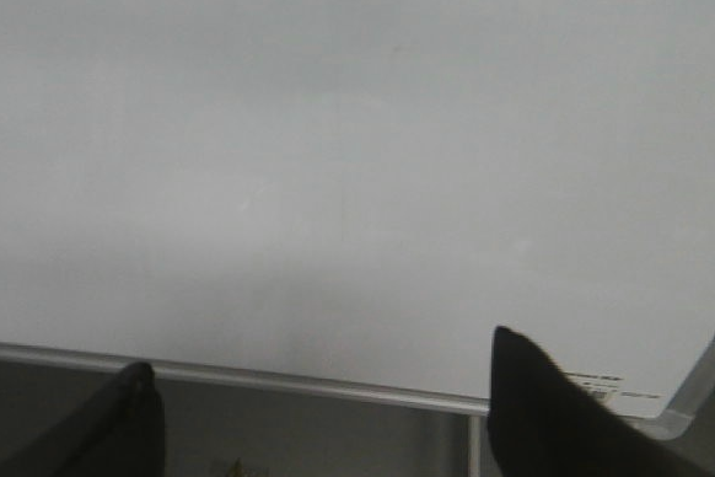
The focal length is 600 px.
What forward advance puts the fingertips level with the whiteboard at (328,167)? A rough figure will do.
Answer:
approximately 9 inches
